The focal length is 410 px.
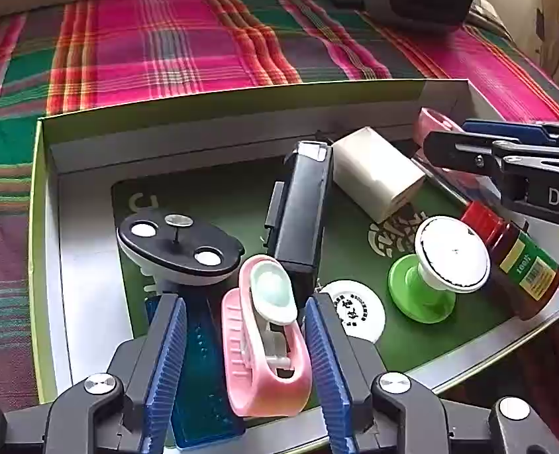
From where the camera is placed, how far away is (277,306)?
0.118m

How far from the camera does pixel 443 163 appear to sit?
0.628 ft

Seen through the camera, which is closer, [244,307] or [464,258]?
[244,307]

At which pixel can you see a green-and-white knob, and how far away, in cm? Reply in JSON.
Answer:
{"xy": [434, 273], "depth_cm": 13.9}

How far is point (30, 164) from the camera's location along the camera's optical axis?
0.570 ft

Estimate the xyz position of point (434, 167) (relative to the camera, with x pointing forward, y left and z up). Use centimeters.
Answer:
(20.8, -8.4, 3.1)

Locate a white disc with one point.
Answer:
(352, 314)

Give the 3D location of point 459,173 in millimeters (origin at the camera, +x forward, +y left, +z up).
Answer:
(202, -96, 27)

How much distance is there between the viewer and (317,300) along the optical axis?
0.371 ft

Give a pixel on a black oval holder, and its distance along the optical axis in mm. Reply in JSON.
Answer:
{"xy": [176, 240], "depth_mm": 141}

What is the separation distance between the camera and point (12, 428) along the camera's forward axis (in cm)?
6.3

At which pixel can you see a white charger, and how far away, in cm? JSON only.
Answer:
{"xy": [375, 171], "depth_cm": 18.1}

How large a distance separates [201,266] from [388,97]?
14.6 cm

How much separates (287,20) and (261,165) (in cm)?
18.4

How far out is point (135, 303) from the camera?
5.71 inches

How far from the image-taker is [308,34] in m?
0.300

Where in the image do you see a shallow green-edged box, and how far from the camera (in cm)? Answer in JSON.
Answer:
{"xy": [243, 101], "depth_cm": 18.2}

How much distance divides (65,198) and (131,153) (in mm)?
37

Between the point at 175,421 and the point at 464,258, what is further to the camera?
the point at 464,258

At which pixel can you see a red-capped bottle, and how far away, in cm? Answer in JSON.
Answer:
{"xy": [515, 257], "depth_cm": 15.6}

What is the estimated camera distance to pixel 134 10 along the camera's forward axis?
28.7 centimetres

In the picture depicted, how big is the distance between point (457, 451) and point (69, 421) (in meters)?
0.076

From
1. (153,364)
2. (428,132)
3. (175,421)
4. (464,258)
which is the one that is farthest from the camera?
(428,132)
